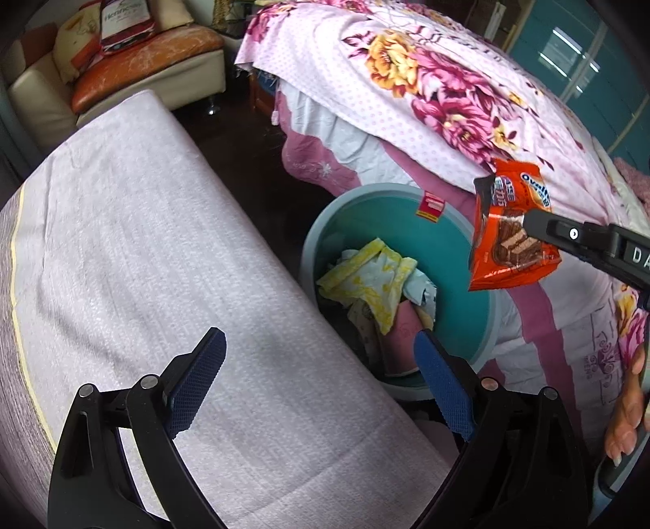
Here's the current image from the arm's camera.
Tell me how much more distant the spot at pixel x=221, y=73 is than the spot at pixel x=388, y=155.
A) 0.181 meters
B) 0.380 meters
B
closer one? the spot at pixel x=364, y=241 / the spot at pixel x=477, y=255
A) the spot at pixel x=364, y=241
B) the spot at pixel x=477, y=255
B
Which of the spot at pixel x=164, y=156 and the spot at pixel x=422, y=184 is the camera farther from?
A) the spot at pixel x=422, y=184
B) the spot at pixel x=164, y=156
A
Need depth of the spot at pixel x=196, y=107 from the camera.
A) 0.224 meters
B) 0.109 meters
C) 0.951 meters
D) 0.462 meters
C
